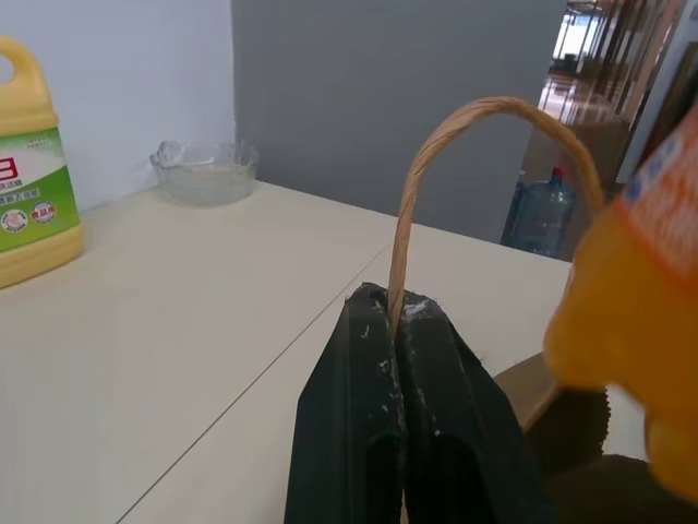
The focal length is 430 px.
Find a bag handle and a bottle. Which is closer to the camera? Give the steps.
Bag handle: at (478, 109), depth ≈ 8.6 cm
Bottle: at (39, 221), depth ≈ 43.9 cm
Compare the depths: 8.6 < 43.9
Answer: bag handle
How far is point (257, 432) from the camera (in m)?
0.310
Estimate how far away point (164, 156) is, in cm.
69.2
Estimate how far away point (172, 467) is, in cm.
28.0
